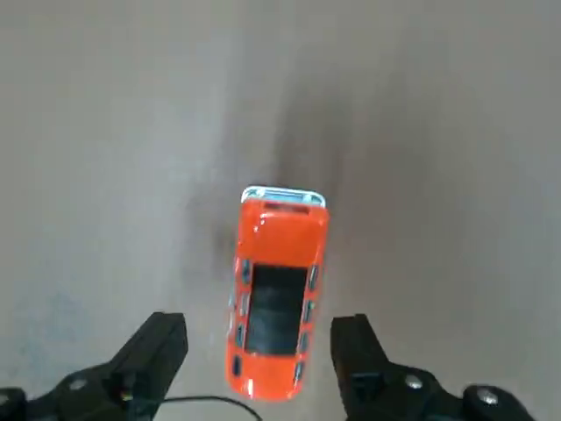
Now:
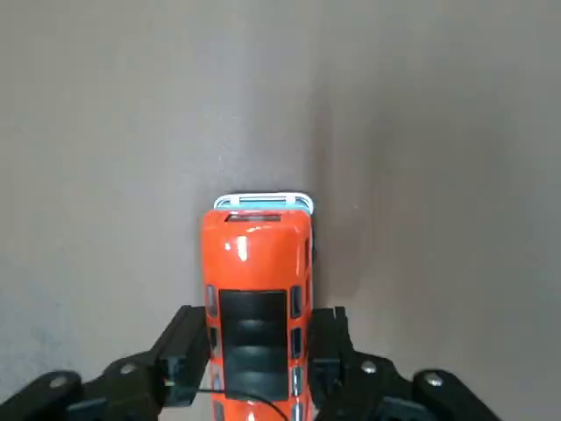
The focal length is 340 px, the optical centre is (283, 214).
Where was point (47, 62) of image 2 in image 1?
[102, 49]
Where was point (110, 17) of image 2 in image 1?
[167, 20]
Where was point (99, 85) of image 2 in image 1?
[149, 77]
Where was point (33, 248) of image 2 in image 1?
[64, 215]
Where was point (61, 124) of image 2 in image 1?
[108, 106]
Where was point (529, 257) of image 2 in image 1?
[480, 259]
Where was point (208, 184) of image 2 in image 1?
[235, 175]
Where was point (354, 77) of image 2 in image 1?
[367, 103]
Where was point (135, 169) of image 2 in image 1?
[172, 155]
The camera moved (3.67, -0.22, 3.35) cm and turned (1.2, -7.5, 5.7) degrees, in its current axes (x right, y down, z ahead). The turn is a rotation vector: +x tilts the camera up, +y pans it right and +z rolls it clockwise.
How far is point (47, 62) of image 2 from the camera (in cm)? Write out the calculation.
Same point in image 1: (102, 49)
Lens distortion: small
With the camera's turn undone = (102, 49) rotated by (-1.2, 7.5, -5.7) degrees = (143, 83)
Parallax in x = 143 − 47 = 96 px
Pixels from centre = 143 − 283 = -140 px
Depth = (focal length × move right − pixels from centre × move ahead) ÷ parallax = (340 × 3.67 − (-140) × 3.35) ÷ 96 = (1247.8 − (-469)) ÷ 96 = 1716.8 ÷ 96 = 17.9 cm
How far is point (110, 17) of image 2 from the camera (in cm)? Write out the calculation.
Same point in image 1: (167, 20)
Lens distortion: small
With the camera's turn undone = (167, 20) rotated by (-1.2, 7.5, -5.7) degrees = (199, 46)
Parallax in x = 199 − 110 = 89 px
Pixels from centre = 199 − 283 = -84 px
Depth = (focal length × move right − pixels from centre × move ahead) ÷ parallax = (340 × 3.67 − (-84) × 3.35) ÷ 89 = (1247.8 − (-281.4)) ÷ 89 = 1529.2 ÷ 89 = 17.2 cm
